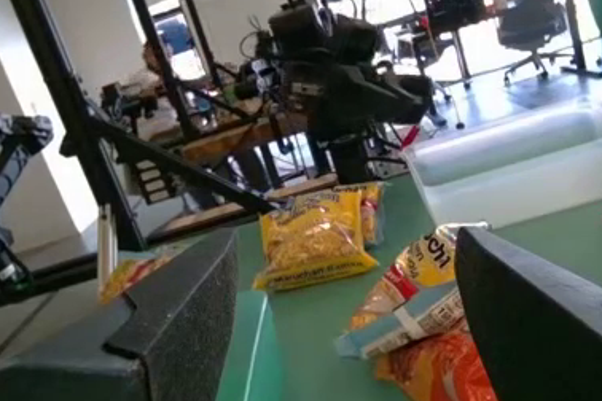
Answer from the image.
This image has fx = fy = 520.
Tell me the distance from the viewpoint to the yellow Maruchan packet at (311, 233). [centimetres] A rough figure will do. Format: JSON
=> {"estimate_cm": 54}
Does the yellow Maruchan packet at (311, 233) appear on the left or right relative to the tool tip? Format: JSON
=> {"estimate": "left"}
